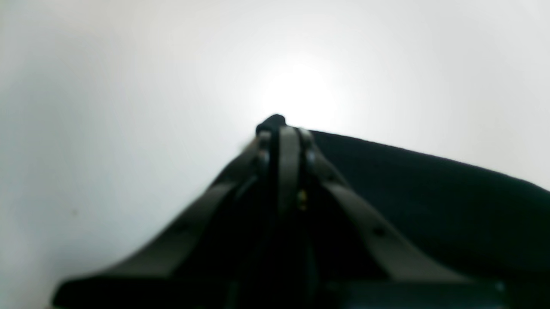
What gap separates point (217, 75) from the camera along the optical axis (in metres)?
0.123

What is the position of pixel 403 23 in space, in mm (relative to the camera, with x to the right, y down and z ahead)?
(78, -85, 147)

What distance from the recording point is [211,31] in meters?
0.128

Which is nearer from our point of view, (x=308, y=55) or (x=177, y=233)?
(x=177, y=233)

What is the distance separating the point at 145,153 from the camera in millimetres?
110

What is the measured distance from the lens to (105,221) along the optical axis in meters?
0.102

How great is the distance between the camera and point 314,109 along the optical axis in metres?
0.128

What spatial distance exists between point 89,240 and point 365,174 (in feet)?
0.449

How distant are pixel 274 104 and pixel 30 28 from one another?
0.128m

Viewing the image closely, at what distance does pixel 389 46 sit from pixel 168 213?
155 mm

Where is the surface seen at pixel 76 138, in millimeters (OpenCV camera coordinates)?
(-94, -9, 107)

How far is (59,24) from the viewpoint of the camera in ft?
0.380

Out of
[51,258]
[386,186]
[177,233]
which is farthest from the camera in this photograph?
[386,186]

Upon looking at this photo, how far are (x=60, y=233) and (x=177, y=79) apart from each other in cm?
8.7

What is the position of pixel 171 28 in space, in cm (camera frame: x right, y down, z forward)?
(-5.8, -6.9, 12.5)

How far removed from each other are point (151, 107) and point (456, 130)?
17.0 cm

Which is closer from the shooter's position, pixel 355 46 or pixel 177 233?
pixel 177 233

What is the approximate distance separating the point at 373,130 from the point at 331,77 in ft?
0.125

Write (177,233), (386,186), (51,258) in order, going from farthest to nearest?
(386,186) > (51,258) > (177,233)

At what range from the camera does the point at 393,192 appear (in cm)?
13.4

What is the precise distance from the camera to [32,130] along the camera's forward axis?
4.13 inches

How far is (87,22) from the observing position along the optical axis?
118mm

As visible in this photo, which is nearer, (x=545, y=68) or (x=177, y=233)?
(x=177, y=233)
